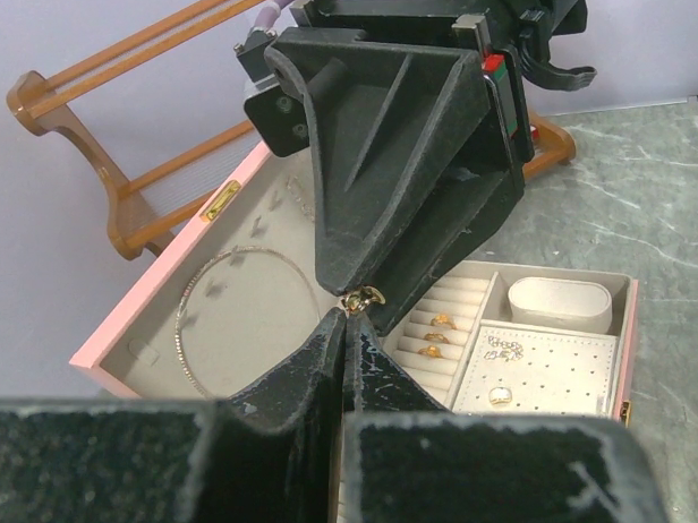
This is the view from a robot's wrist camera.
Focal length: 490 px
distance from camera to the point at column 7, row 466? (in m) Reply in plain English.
About 0.032 m.
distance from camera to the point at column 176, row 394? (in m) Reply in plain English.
About 0.277 m.
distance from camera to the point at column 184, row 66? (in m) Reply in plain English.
About 0.678 m.
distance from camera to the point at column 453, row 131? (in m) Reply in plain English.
About 0.146 m.
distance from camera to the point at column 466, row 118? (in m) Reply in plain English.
About 0.148 m.
